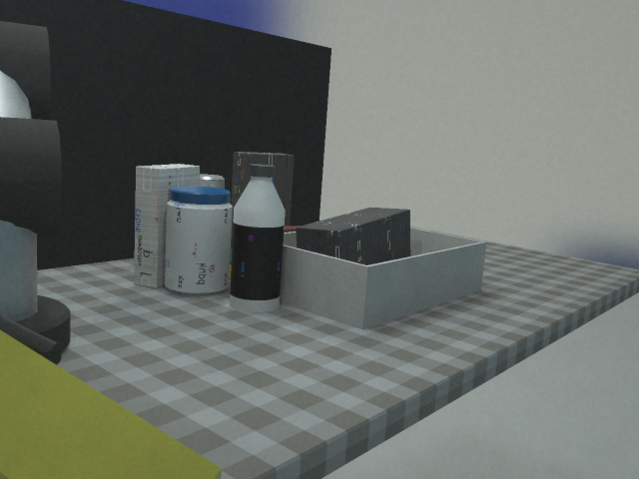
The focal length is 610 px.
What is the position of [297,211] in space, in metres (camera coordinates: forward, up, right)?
(1.656, 0.077, -0.061)

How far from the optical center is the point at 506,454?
81.94 inches

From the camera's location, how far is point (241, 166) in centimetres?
97.6

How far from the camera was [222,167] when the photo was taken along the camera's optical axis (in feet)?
4.715

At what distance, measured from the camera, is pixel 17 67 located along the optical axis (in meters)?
0.590

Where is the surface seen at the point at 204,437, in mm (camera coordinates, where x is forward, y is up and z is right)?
(446, -143, -83)

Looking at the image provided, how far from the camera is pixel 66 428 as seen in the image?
0.245m

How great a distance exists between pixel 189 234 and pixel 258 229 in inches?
4.06

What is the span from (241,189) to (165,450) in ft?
2.486

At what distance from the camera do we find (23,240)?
55.1 cm

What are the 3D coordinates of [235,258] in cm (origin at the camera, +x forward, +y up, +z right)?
(74.5, -2.3, -10.2)

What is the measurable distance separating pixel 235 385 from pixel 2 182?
0.846 feet

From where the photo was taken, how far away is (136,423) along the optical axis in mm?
250

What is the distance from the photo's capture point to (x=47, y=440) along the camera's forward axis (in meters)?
0.240

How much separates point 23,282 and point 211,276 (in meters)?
0.266

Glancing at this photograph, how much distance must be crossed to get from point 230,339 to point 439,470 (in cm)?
153.1

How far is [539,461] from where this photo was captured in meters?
2.049
